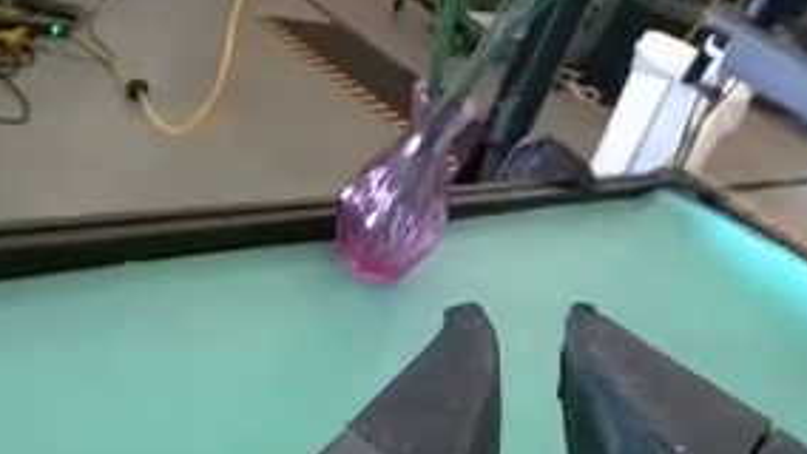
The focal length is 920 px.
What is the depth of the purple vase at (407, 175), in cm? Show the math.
Actual size ≈ 9.8 cm
Edge pixels: (364, 275), (434, 114)
Size in pixels = √((434 - 364)² + (275 - 114)²) = 176 px
Depth = focal length · actual size / size in pixels = 920 · 9.8 / 176 = 51.2 cm
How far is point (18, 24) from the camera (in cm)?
271.6
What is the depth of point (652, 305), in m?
0.638
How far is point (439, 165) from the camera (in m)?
0.506
